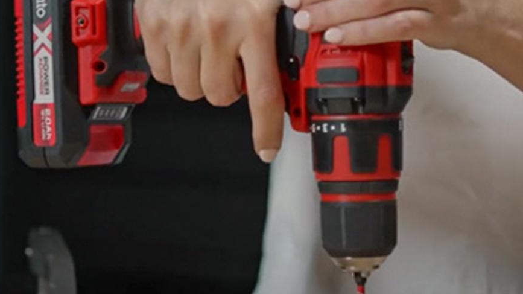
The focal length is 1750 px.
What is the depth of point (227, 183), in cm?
126.5
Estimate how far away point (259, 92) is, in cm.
90.7
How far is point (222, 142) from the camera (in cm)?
126.5
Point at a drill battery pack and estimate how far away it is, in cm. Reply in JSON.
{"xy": [75, 65], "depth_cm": 99.5}
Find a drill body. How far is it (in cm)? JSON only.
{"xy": [113, 79], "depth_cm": 99.1}
